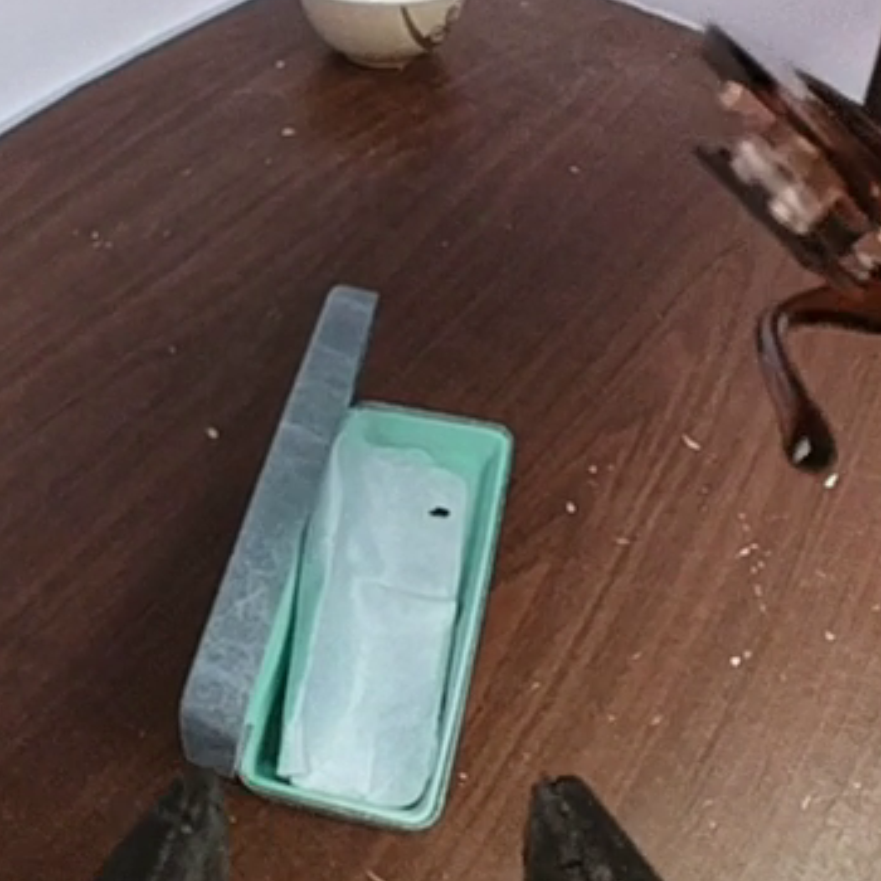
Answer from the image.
Does the teal case near (471, 446) lie on the left-hand or right-hand side of the gripper?
A: right B: left
A

how far ahead of the gripper tips is the teal case near (471, 446) along its axis
A: 329 millimeters B: 463 millimeters C: 166 millimeters D: 234 millimeters
D

